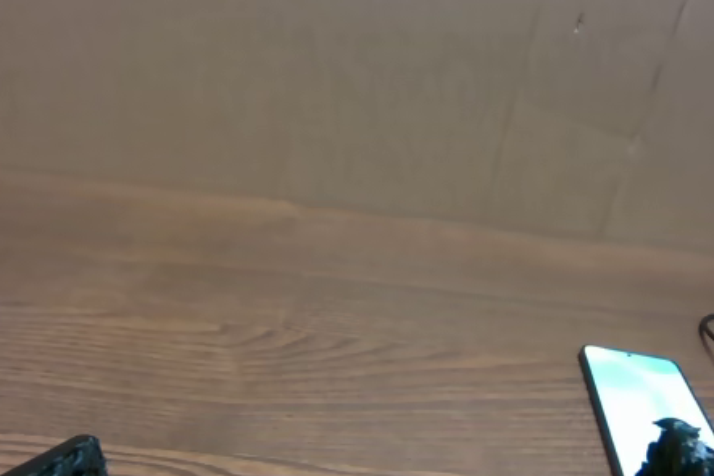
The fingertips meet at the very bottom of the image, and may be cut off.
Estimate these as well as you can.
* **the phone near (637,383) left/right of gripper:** Right
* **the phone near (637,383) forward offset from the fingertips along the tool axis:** 242 millimeters
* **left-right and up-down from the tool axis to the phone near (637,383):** 205 millimeters right, then 167 millimeters down
